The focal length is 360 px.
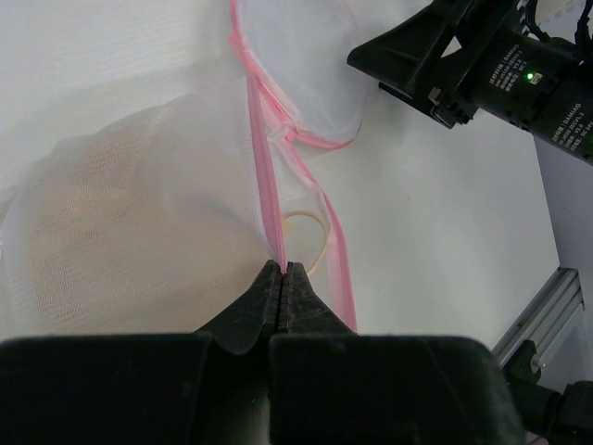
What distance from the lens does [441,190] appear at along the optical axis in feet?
1.426

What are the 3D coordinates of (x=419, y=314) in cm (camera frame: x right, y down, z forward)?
(13.7, 9.9, 41.2)

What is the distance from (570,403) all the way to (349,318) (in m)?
0.313

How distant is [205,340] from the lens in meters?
0.036

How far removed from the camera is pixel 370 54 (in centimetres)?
30.4

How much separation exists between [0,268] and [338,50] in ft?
1.027

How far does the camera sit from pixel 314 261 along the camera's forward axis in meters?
0.323

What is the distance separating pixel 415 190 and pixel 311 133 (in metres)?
0.157

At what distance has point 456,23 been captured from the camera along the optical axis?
249 millimetres

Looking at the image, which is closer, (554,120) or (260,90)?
(554,120)

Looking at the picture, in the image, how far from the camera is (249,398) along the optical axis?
5.5cm

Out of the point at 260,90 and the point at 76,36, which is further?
the point at 260,90

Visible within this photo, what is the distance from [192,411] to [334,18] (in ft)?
1.235

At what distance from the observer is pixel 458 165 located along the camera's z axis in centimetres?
45.5

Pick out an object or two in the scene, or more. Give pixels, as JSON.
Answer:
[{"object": "pink zipper band", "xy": [264, 167]}]

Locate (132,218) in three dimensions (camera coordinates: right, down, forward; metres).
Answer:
(-0.105, -0.006, 0.229)

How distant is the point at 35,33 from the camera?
212 millimetres

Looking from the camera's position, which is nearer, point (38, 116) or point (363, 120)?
point (38, 116)
